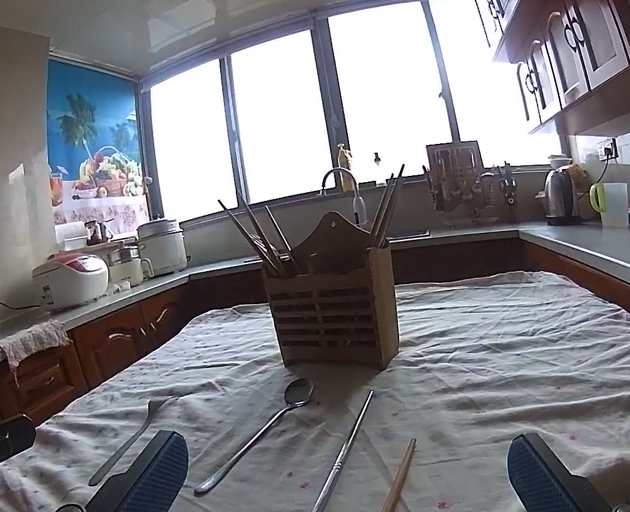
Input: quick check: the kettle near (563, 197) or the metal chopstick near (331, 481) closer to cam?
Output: the metal chopstick
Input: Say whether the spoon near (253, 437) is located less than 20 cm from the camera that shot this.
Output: nope
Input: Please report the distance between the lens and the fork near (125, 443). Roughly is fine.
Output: about 33 cm
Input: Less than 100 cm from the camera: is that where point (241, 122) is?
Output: nope
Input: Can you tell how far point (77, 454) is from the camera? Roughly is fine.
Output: about 31 cm
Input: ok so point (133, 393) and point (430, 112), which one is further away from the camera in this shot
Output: point (430, 112)
